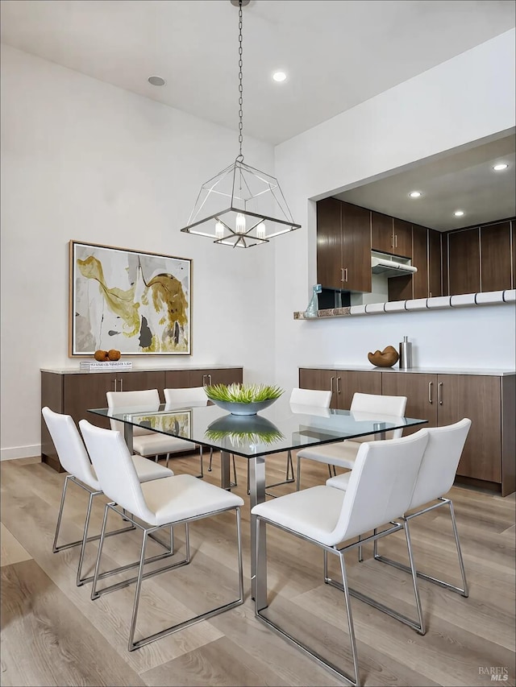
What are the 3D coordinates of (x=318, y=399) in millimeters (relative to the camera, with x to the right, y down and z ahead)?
(411, 380, 3275)

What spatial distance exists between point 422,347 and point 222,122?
10.8 ft

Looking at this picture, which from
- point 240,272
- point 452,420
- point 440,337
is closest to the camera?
point 452,420

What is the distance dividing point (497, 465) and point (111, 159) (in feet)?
13.8

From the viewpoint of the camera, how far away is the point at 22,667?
1493 millimetres

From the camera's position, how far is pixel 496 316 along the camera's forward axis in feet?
12.6

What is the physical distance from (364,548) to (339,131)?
4195 millimetres

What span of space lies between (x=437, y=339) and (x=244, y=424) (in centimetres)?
264

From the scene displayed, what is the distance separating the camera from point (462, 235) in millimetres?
7391

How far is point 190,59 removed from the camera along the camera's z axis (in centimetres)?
415

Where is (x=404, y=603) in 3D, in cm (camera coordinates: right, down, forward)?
(57, 102, 188)

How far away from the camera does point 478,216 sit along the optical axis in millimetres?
6805

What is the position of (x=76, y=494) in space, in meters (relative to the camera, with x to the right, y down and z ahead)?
(-1.25, 1.04, 3.30)

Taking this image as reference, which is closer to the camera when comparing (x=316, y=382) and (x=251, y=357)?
(x=316, y=382)

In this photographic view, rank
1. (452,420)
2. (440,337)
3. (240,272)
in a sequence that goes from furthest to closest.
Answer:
(240,272), (440,337), (452,420)

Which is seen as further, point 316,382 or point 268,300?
point 268,300

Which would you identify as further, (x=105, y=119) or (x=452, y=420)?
(x=105, y=119)

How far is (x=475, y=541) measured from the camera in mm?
2477

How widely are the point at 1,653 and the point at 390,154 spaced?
455 centimetres

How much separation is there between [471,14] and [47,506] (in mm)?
4525

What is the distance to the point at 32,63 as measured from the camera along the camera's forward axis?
13.6 feet

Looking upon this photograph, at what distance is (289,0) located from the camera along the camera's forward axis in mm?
3461

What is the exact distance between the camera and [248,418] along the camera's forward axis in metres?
2.44
